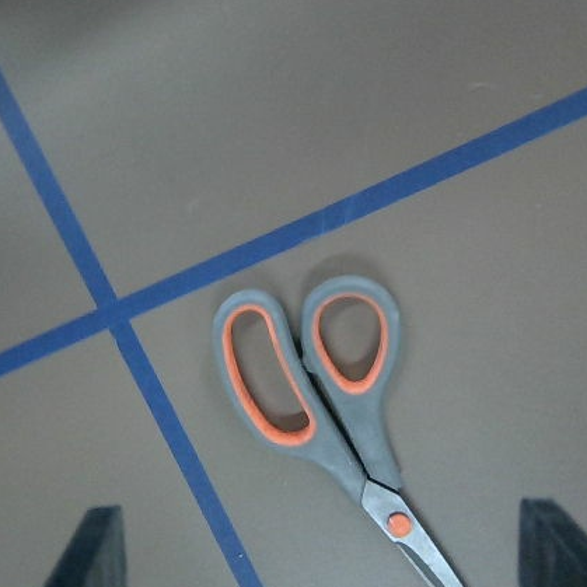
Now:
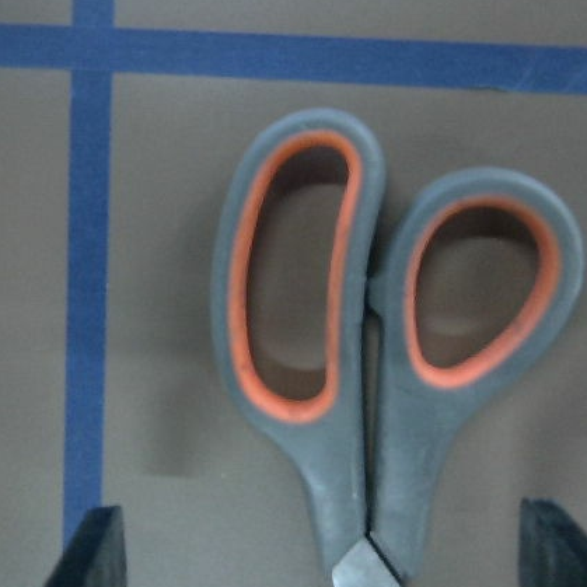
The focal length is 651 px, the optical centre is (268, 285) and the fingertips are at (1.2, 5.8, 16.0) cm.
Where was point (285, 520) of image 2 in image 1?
[328, 490]
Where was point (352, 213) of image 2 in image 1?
[276, 336]
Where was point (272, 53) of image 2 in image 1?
[200, 272]
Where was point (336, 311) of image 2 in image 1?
[294, 382]
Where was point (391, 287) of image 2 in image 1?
[313, 358]
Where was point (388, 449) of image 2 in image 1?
[353, 433]
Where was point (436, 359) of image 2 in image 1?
[356, 377]
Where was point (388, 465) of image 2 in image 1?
[357, 440]
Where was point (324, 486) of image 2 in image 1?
[333, 466]
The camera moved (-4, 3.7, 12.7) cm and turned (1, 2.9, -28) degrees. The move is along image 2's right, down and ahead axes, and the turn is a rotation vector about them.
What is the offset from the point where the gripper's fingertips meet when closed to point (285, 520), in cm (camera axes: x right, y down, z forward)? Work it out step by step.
Match in image 1: (328, 490)
Lens distortion: small
Corrected for the turn = (328, 490) rotated by (-1, -2.9, 28) degrees = (190, 499)
Disparity in x = 190 - 285 = -95 px
Pixels from centre = 190 - 268 = -78 px
Depth = (focal length × move right - pixels from centre × move ahead) / disparity = (651 × (-4) - (-78) × 12.7) / (-95) = (-2604 - (-990.6)) / (-95) = -1613.4 / (-95) = 17.0 cm
Right of the camera = (x - centre x) × depth / focal length = (285 - 268) × 17.0 / 651 = 0.4 cm
Down from the camera = (y - centre y) × depth / focal length = (520 - 285) × 17.0 / 651 = 6.1 cm
From the fingertips = (right, down, depth) - fingertips = (0.4, 6.1, 17.0) - (1.2, 5.8, 16.0) = (-0.8, 0.3, 1.0) cm
Between the fingers? maybe
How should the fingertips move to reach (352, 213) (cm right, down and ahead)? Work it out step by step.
Match in image 1: (276, 336)
Lens distortion: small
Corrected for the turn = (276, 336) rotated by (-1, -2.9, 28) degrees = (217, 337)
Disparity in x = 217 - 352 = -135 px
Pixels from centre = 217 - 268 = -51 px
Depth = (focal length × move right - pixels from centre × move ahead) / disparity = (651 × (-4) - (-51) × 12.7) / (-135) = (-2604 - (-647.7)) / (-135) = -1956.3 / (-135) = 14.5 cm
Right of the camera = (x - centre x) × depth / focal length = (352 - 268) × 14.5 / 651 = 1.9 cm
Down from the camera = (y - centre y) × depth / focal length = (213 - 285) × 14.5 / 651 = -1.6 cm
From the fingertips = (right, down, depth) - fingertips = (1.9, -1.6, 14.5) - (1.2, 5.8, 16.0) = (0.7, -7.4, -1.5) cm
Between the fingers? no
